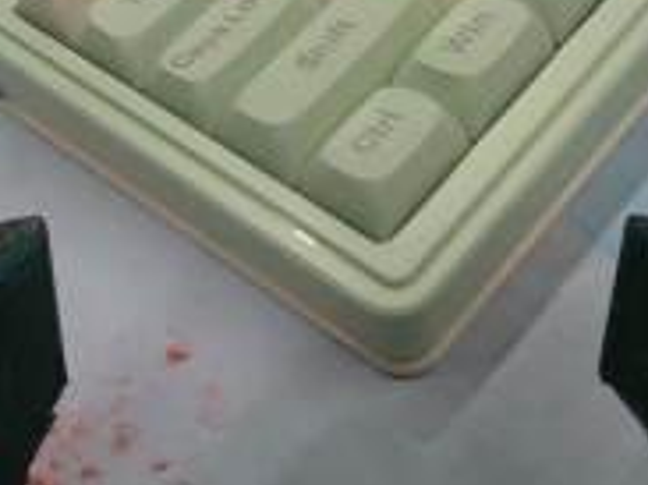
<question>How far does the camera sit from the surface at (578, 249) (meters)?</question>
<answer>0.135 m</answer>
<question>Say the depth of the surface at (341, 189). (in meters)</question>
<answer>0.118 m</answer>
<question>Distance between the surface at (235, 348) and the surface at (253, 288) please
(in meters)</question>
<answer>0.013 m</answer>
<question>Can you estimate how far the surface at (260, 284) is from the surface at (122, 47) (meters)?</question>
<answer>0.049 m</answer>
